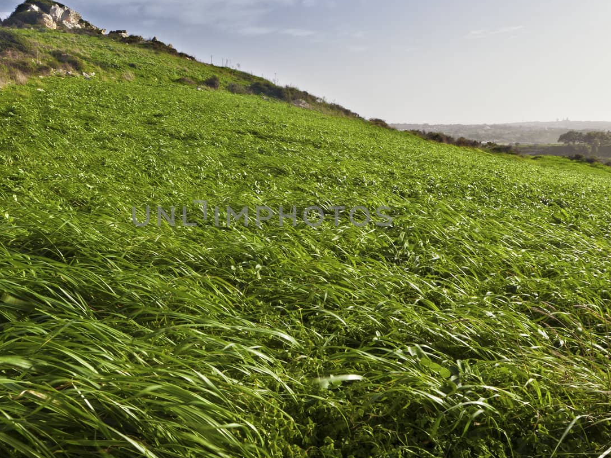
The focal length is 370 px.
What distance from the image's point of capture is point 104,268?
362cm

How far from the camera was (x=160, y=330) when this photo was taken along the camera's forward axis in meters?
2.72

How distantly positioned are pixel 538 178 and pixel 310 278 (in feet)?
57.7

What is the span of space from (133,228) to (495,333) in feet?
14.4

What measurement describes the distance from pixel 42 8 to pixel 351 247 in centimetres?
8350

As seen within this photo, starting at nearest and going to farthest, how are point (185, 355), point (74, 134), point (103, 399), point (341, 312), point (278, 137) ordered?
point (103, 399), point (185, 355), point (341, 312), point (74, 134), point (278, 137)

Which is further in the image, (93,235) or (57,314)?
(93,235)

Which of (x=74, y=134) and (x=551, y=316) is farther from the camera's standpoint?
(x=74, y=134)

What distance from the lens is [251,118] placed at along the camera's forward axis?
22.8 metres

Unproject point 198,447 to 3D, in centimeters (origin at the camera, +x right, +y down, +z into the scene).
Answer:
(-62, 124, 207)

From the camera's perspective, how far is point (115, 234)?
4.45 meters

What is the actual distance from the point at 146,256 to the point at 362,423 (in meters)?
2.91

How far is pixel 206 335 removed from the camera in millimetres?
2866

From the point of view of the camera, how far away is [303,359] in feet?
10.3

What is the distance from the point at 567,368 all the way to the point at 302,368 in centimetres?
217

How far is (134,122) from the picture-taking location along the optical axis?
50.3 ft

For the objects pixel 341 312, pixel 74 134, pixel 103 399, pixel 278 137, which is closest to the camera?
pixel 103 399

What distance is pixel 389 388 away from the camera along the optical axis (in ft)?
9.10

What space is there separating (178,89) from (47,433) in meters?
33.8

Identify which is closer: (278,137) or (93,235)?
(93,235)

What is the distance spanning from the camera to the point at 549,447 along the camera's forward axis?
2707mm

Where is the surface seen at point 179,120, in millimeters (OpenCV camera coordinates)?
(-6425, -5483, 17476)

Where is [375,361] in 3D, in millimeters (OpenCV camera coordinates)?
(542, 1071, 3132)
